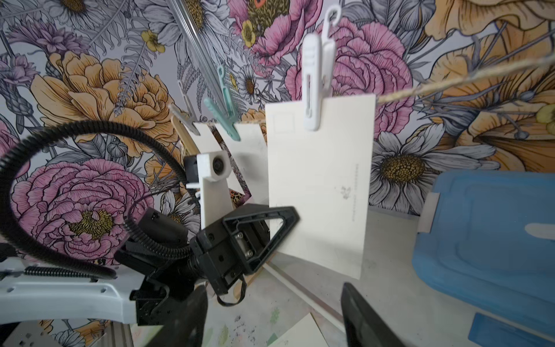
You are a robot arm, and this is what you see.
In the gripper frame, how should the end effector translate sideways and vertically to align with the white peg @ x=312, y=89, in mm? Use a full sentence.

The in-plane displacement from the gripper axis to the white peg @ x=312, y=89 amounts to 27 millimeters right and 81 millimeters up.

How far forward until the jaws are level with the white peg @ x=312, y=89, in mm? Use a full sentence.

Counting only the direction the gripper points, the white peg @ x=312, y=89 is ahead of the jaw tips by 90 millimeters.

